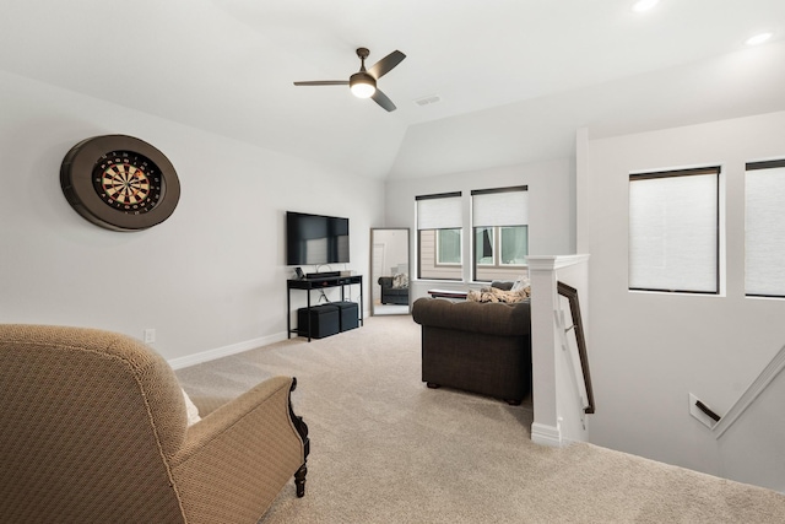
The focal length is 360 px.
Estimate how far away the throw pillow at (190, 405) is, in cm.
125.3
